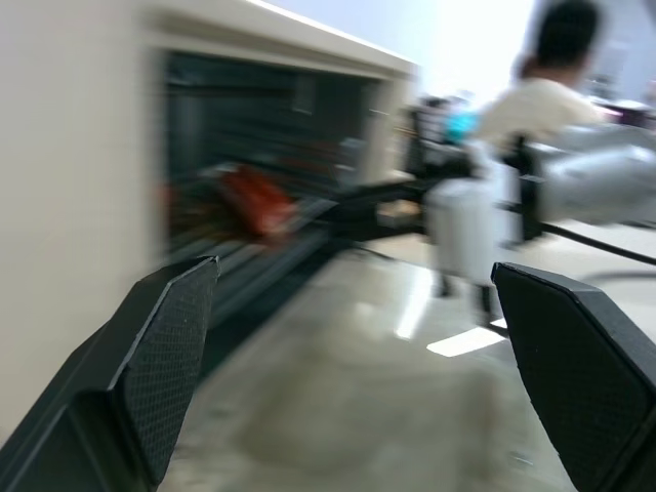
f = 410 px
If I drew a straight line from point column 386, row 87 to point column 323, row 178, how long would it be?
A. 4.6 cm B. 9.9 cm
B. 9.9 cm
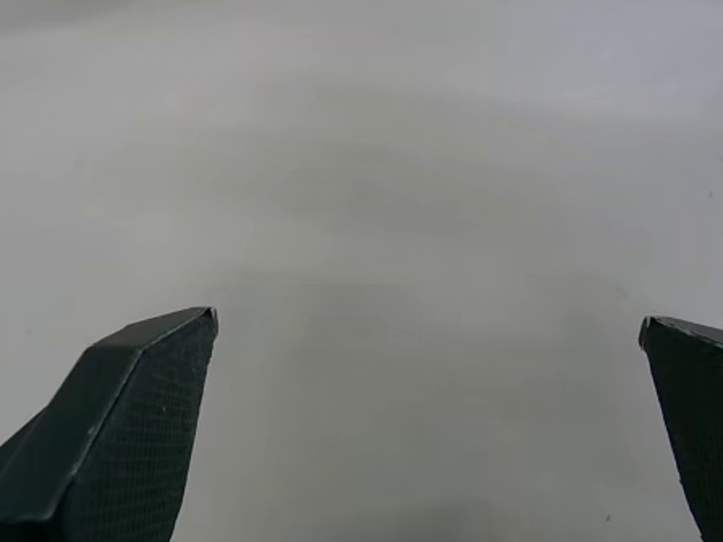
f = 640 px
If I drew a straight line from point column 686, row 439 to point column 2, row 507, how long would it be?
A. 12.5 cm B. 5.3 cm C. 19.3 cm D. 8.1 cm
D. 8.1 cm
